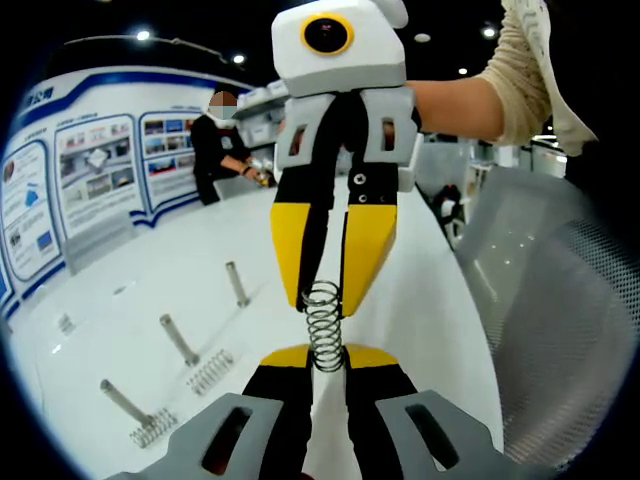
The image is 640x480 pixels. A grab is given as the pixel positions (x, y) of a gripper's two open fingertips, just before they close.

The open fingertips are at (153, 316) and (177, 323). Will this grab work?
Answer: No

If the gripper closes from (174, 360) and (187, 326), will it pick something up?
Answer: Yes

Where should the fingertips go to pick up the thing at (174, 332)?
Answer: [[164, 337], [198, 348]]

